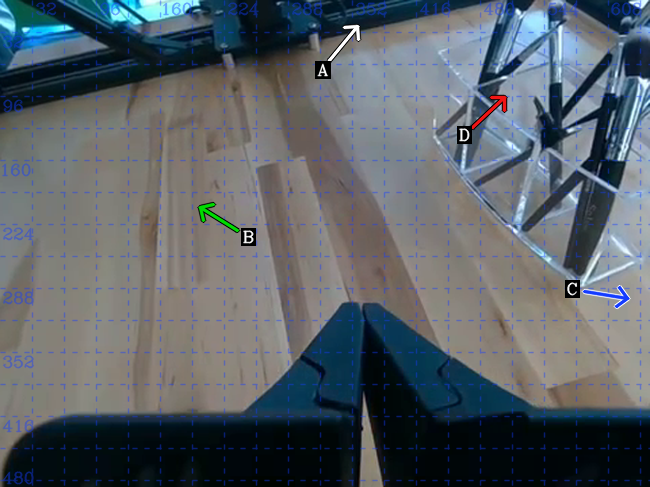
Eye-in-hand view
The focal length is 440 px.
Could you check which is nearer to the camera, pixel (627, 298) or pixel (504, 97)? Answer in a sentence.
In the depth comparison of pixel (627, 298) and pixel (504, 97), the closer one is pixel (627, 298).

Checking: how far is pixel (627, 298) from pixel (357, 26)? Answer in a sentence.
Between pixel (627, 298) and pixel (357, 26), the distance is 42.9 centimeters.

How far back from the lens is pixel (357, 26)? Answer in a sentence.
Pixel (357, 26) lies at roughly 53.6 centimeters from the camera.

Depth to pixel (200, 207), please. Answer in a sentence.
The distance from the camera to pixel (200, 207) comes out to 36.1 centimeters.

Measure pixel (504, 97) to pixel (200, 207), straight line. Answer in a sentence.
Between pixel (504, 97) and pixel (200, 207), the distance is 29.2 centimeters.

